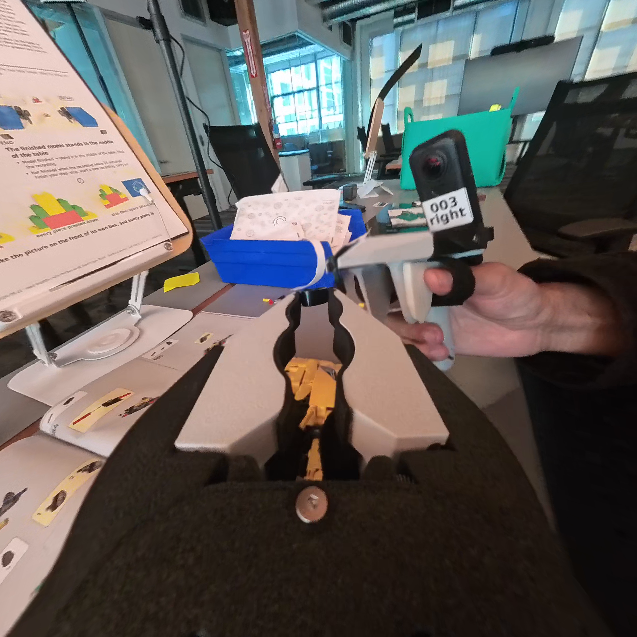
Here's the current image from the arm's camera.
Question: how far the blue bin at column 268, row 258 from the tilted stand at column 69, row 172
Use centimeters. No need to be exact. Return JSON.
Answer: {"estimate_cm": 28}

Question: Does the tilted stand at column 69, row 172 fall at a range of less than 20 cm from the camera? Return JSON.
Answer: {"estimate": false}

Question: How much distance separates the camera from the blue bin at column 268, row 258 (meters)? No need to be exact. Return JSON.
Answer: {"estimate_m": 0.50}

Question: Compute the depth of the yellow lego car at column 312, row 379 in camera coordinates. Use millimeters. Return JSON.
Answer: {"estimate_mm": 269}

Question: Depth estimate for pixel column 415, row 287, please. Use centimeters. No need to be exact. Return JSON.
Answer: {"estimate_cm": 17}

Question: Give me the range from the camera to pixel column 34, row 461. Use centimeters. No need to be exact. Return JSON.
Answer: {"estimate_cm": 25}

